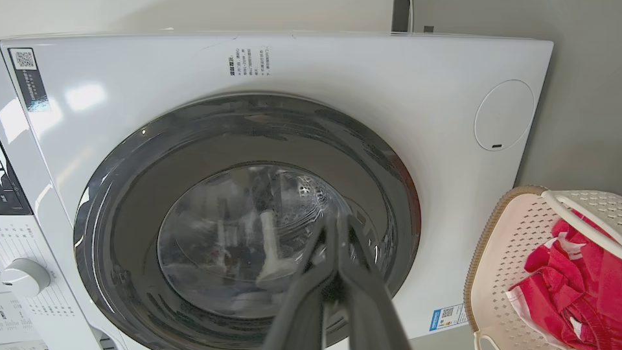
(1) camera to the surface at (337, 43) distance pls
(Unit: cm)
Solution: ~40 cm
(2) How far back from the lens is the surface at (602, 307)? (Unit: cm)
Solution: ~35 cm
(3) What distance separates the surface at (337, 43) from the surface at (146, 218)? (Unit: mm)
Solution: ~323 mm
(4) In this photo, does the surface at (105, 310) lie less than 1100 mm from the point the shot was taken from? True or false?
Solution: True
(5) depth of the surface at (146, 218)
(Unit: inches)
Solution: ~17 in
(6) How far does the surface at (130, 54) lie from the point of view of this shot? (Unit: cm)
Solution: ~37 cm
